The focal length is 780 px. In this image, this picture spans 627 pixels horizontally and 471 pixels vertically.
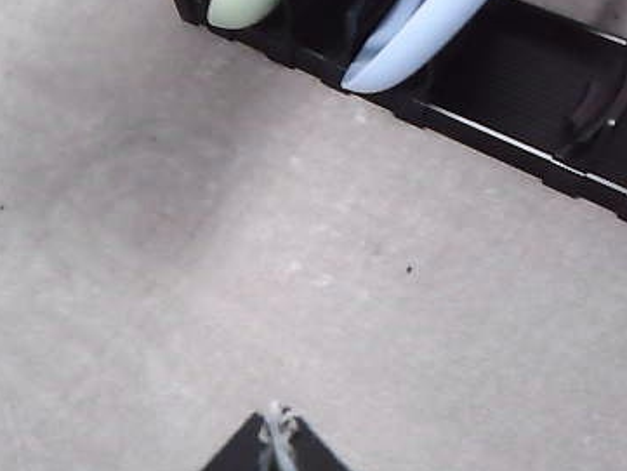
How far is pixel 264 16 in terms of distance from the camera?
52.9 centimetres

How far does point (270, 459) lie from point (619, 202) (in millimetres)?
439

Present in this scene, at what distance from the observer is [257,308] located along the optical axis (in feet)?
1.68

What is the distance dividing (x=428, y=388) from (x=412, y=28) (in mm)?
209

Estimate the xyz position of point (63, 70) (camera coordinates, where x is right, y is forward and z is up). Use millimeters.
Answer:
(-197, 620, 130)

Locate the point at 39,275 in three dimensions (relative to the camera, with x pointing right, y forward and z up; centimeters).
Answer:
(-19.2, 54.1, -2.8)

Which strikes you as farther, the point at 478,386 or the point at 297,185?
the point at 297,185

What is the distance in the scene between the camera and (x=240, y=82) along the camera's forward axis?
23.36 inches

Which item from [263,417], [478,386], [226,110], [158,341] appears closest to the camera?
[263,417]

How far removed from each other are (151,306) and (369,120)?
20.1cm

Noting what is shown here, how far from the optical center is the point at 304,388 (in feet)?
1.58

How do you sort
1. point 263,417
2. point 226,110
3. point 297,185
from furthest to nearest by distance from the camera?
point 226,110 > point 297,185 > point 263,417

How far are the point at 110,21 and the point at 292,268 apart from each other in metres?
0.27

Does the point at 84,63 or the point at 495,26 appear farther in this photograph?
the point at 84,63

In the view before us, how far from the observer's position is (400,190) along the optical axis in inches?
21.11

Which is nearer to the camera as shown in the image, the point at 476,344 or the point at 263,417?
the point at 263,417

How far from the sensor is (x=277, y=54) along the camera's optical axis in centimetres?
59.2

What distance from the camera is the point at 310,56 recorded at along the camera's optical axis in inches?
22.51

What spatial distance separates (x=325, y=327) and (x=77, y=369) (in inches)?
6.55

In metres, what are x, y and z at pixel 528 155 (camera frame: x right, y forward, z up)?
(0.139, 0.517, 0.051)

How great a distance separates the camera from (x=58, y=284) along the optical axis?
0.54m

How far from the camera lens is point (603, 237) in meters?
0.50

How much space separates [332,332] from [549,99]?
0.712ft
